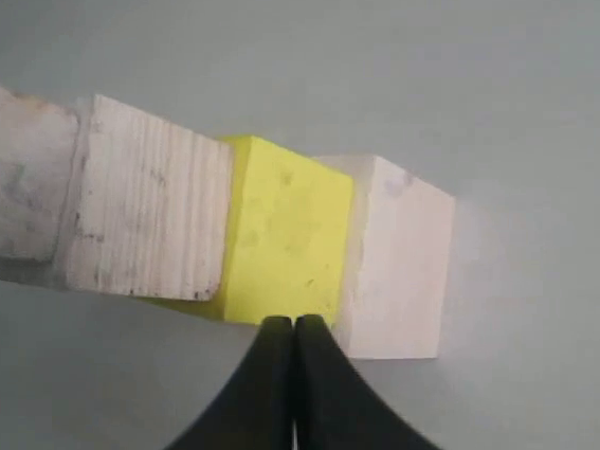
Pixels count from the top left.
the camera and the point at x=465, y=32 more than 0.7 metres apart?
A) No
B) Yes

A

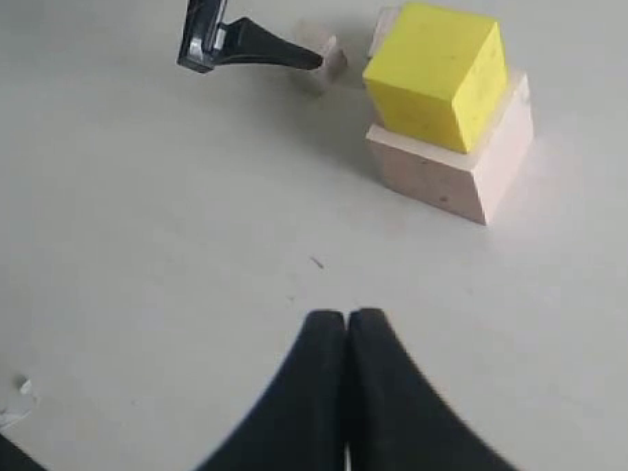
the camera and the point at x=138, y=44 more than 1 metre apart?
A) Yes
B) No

B

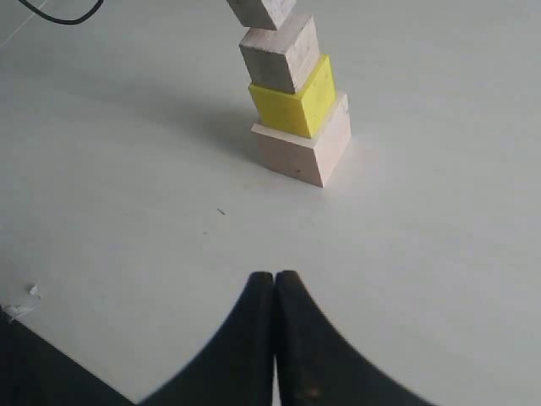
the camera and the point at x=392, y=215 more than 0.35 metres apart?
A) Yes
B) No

A

